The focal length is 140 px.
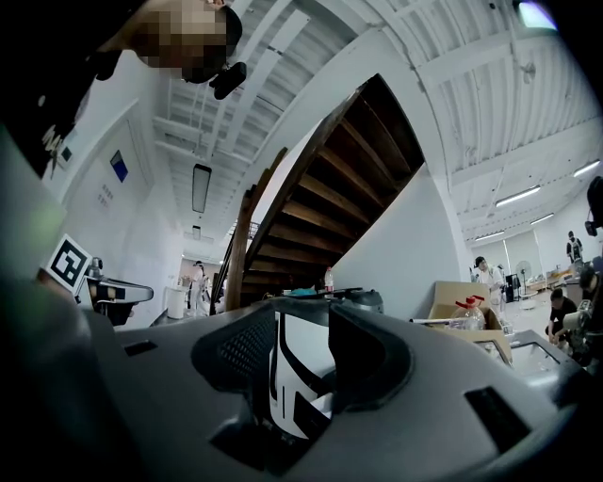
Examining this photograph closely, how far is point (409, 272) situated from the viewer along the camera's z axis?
1316 mm

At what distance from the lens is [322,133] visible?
87.5 centimetres

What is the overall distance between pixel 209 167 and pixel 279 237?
113.7 centimetres

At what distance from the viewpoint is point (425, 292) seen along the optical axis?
113.8cm

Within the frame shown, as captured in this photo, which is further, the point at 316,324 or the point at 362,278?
the point at 362,278

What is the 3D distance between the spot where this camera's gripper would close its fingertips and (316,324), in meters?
0.637

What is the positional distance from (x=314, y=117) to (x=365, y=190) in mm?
835

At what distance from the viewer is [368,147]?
1096mm

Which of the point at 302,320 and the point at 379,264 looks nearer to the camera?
the point at 302,320

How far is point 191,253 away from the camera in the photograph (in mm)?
4743

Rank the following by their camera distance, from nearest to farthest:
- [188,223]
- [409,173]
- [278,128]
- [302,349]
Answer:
[302,349] < [278,128] < [409,173] < [188,223]

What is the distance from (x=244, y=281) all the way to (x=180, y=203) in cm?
236.9

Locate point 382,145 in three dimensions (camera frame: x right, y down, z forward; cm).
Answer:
(77.6, -86.9, 110.5)

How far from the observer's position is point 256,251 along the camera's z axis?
1.380m

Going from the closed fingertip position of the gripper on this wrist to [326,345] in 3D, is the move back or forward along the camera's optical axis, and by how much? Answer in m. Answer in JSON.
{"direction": "forward", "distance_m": 0.463}

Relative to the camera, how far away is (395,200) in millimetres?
1565

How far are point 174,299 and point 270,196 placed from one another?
3314mm

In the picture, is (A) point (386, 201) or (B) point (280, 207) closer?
(B) point (280, 207)

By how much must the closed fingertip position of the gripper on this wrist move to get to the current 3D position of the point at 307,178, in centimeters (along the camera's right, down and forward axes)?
(5.9, -54.0, 102.8)

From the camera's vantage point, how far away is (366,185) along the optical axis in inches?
54.77

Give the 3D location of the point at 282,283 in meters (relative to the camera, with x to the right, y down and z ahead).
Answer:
(-0.278, 0.682, 1.977)

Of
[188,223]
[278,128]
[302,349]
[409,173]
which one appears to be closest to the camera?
[302,349]

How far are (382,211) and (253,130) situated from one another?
5.760 ft

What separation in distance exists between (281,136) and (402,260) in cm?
177.9

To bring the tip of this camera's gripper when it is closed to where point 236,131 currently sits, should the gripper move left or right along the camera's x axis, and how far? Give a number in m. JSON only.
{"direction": "left", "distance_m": 0.542}

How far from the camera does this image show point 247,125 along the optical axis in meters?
1.166

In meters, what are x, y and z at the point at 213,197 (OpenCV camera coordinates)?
(-1.593, -0.714, 2.283)
